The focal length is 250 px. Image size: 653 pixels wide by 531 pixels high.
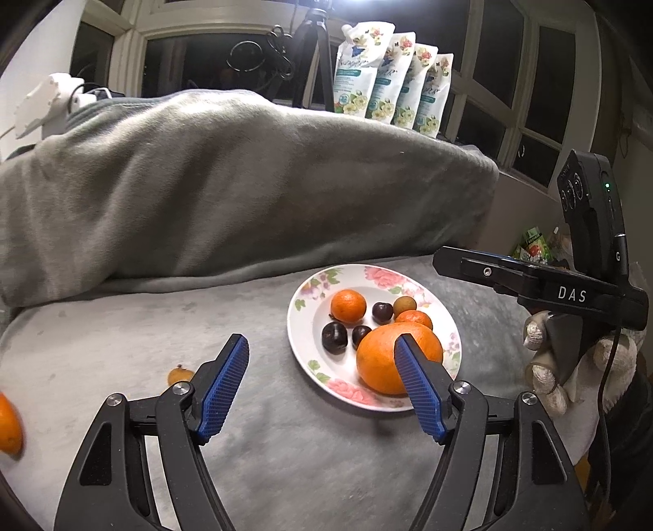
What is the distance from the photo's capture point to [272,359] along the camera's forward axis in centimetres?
21.7

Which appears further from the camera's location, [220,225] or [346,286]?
[346,286]

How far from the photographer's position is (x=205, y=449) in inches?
5.47

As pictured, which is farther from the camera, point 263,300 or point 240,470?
point 263,300

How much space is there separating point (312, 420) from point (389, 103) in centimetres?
51.8

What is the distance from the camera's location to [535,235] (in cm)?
55.6

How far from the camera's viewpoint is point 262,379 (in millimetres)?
199

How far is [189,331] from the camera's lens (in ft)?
0.721

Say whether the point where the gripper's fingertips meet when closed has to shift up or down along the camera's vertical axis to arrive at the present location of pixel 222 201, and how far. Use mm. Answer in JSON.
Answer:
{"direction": "up", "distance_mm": 106}

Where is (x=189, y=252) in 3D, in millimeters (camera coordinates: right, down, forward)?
(-152, -22, 260)

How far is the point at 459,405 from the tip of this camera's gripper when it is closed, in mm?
80

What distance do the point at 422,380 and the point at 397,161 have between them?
277 mm

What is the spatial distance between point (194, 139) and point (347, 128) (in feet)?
0.518

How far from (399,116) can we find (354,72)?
0.141 m

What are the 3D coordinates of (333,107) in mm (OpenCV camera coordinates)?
(16, -227, 293)

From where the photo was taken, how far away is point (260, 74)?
115.4 centimetres

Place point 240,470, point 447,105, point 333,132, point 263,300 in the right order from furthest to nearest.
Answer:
point 447,105
point 263,300
point 333,132
point 240,470

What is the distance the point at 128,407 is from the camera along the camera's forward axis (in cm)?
6.2

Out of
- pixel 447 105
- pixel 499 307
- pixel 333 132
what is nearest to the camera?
pixel 333 132

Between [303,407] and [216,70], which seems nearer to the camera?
[303,407]

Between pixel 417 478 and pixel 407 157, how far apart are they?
34.6 cm

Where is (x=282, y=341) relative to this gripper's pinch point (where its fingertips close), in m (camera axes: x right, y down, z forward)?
(-0.037, 0.032, 0.103)

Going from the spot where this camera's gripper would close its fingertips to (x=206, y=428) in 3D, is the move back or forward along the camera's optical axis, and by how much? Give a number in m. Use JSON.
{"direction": "back", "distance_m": 0.068}

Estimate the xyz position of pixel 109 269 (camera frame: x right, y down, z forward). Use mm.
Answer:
(-241, -3, 209)

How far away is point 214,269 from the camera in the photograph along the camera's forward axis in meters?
0.284

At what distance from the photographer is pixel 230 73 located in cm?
110.6

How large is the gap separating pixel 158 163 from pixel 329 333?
22.4cm
